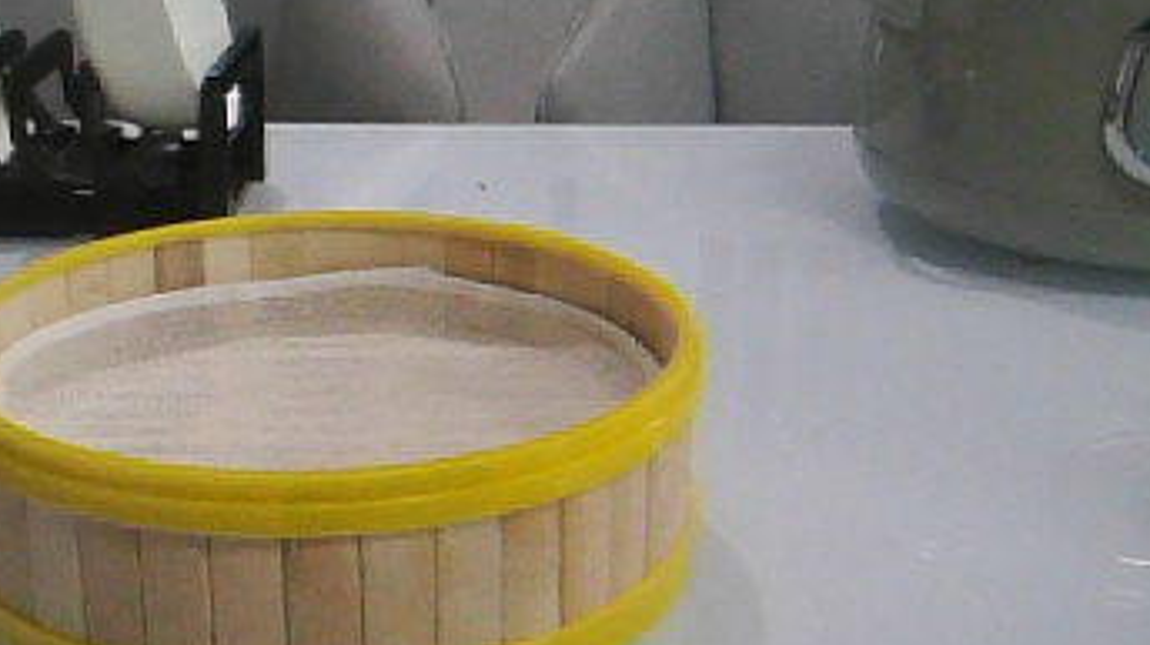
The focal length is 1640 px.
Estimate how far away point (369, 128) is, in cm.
100.3
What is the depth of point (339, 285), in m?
0.579
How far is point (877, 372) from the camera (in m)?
0.620
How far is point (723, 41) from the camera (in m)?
1.083
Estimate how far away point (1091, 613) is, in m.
0.461
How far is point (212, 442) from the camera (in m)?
0.490
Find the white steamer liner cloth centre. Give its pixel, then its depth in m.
(259, 372), 0.543 m
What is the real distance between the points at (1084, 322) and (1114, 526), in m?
0.195
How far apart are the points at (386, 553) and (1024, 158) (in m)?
0.410
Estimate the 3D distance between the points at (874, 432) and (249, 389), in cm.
21.7
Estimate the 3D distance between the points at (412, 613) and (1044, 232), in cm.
40.7
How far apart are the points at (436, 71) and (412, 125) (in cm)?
3.7
